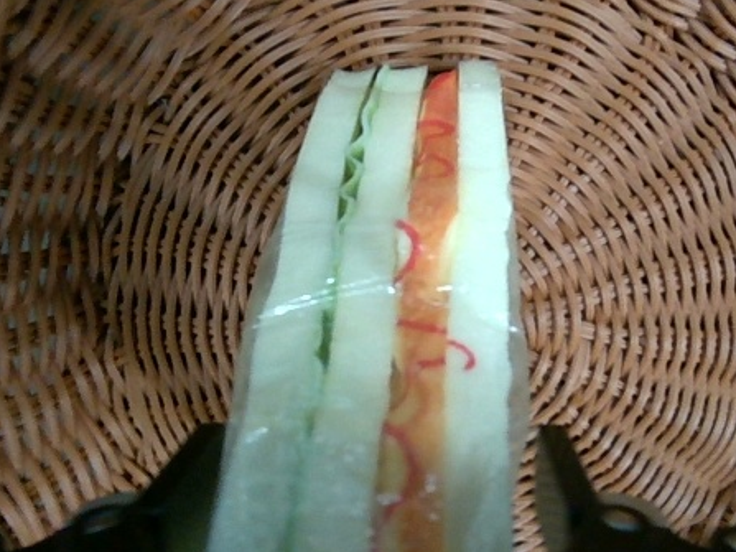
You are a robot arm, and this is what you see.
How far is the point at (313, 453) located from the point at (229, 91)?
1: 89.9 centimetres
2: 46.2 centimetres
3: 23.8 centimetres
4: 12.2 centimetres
4
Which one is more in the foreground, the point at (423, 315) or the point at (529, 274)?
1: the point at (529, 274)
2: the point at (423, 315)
2
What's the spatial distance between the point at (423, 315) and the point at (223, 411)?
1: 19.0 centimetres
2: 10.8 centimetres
2
